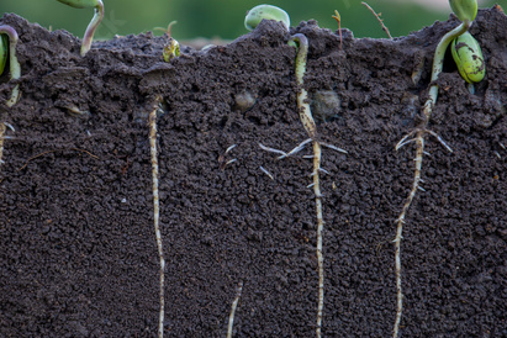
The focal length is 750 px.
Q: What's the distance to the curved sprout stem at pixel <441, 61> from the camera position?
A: 0.191 m
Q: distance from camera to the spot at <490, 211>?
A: 0.192 m
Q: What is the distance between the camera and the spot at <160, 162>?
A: 0.188 m
